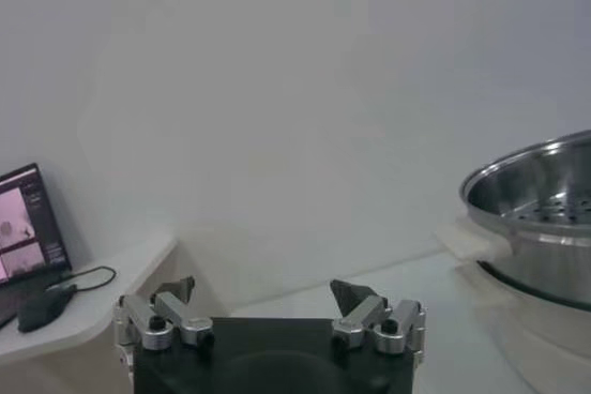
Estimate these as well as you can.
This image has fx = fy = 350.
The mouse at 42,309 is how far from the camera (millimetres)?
536 millimetres.
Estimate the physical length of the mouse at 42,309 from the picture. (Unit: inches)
4.1 inches.
